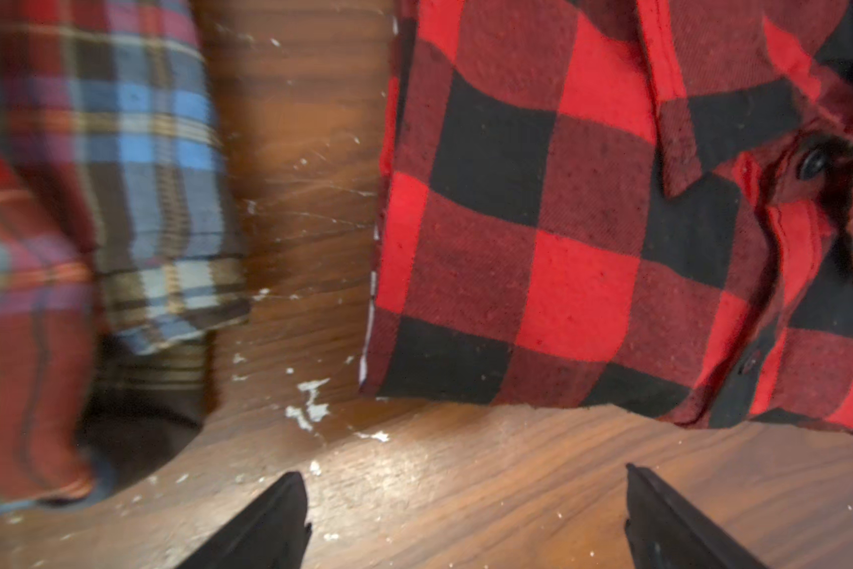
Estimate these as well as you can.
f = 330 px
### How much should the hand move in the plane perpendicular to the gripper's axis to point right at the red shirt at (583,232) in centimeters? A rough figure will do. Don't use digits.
five centimetres to the right, five centimetres up

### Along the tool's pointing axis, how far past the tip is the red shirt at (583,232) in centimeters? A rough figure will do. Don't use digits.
six centimetres

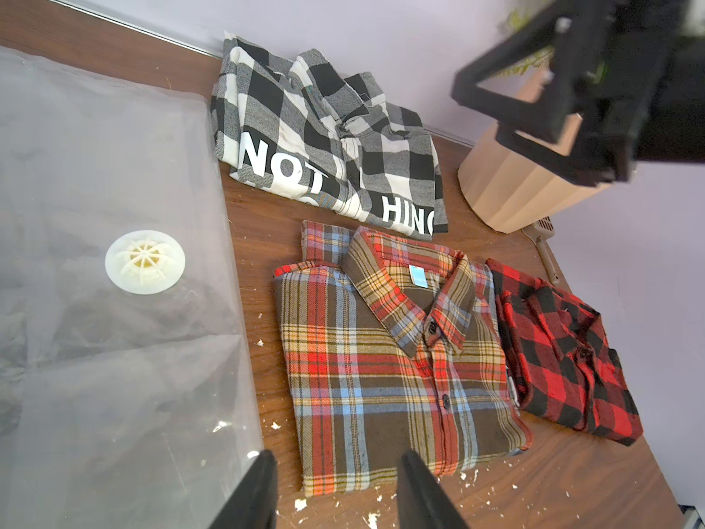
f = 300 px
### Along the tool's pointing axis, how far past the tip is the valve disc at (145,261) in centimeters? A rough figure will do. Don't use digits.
sixteen centimetres

